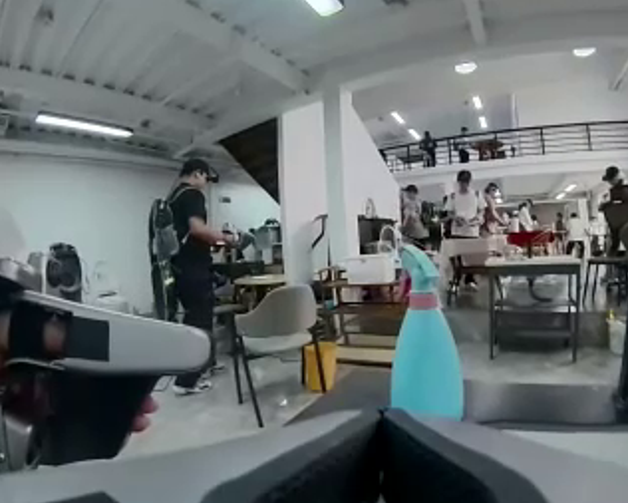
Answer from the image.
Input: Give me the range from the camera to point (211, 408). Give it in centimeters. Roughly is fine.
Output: 189 centimeters
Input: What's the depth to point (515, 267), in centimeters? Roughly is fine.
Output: 189 centimeters
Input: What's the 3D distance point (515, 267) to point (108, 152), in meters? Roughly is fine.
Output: 5.38 meters
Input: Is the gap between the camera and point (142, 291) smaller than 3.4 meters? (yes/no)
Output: no
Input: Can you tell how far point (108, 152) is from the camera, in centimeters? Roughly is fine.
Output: 418 centimeters
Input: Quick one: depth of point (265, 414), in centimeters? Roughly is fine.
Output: 176 centimeters
